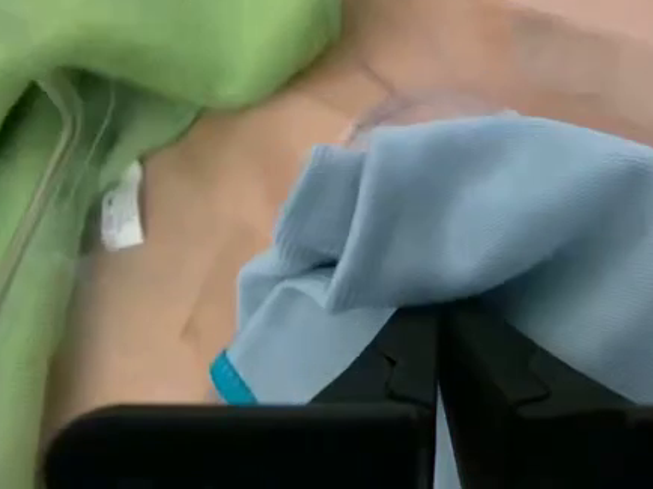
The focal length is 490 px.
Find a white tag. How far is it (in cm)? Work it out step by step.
Location: (121, 220)
Opposite edges: (121, 176), (121, 249)
Apparent size = 249 - 176 = 73 px
Real size ≈ 2.8 cm
Depth = focal length × real size / apparent size = 490 × 2.8 / 73 = 18.8 cm
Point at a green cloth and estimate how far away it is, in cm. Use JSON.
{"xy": [194, 23], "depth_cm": 15.5}
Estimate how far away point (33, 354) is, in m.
0.173
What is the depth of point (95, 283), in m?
0.192
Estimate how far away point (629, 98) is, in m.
0.116
